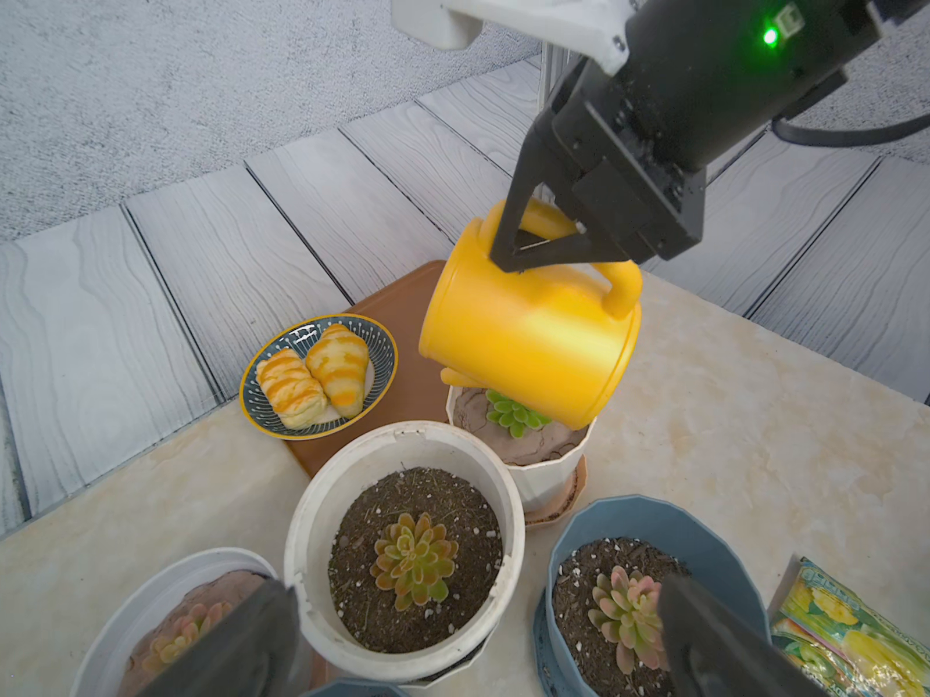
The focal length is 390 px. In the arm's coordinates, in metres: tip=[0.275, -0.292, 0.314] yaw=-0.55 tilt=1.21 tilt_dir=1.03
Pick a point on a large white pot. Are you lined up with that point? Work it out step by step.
Large white pot: at (304, 543)
Going straight down, the gripper lands: below the image
Offset right in the image: about -0.117 m
Offset up in the image: about 0.072 m
Image right, in the arm's axes = (cos(yaw), sin(yaw)) = (cos(-0.55), sin(-0.55)) = (0.853, -0.523)
Image up, in the arm's axes = (-sin(yaw), cos(yaw)) = (0.523, 0.853)
Move = offset right * image right + offset up * image up = -0.117 * (0.853, -0.523) + 0.072 * (0.523, 0.853) = (-0.062, 0.123) m
Goal = tip + move = (0.275, -0.292) + (-0.062, 0.123) = (0.213, -0.169) m
Length of the move = sqrt((-0.062)^2 + 0.123^2) = 0.138 m
Lined up (within 0.02 m)? 0.138 >= 0.02, so no
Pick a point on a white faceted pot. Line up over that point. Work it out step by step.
White faceted pot: at (547, 477)
Going straight down, the gripper lands: below the image
Offset right in the image: about 0.065 m
Offset up in the image: about 0.135 m
Image right, in the arm's axes = (cos(yaw), sin(yaw)) = (cos(-0.55), sin(-0.55)) = (0.853, -0.523)
Image up, in the arm's axes = (-sin(yaw), cos(yaw)) = (0.523, 0.853)
Move = offset right * image right + offset up * image up = 0.065 * (0.853, -0.523) + 0.135 * (0.523, 0.853) = (0.126, 0.081) m
Goal = tip + move = (0.275, -0.292) + (0.126, 0.081) = (0.401, -0.211) m
Length of the move = sqrt(0.126^2 + 0.081^2) = 0.150 m
Lined up already (within 0.02 m)? 0.150 >= 0.02, so no
